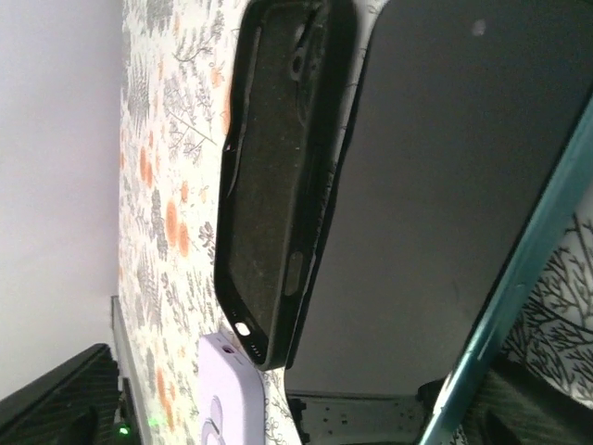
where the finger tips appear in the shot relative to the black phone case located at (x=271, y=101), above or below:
below
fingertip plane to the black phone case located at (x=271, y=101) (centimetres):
10
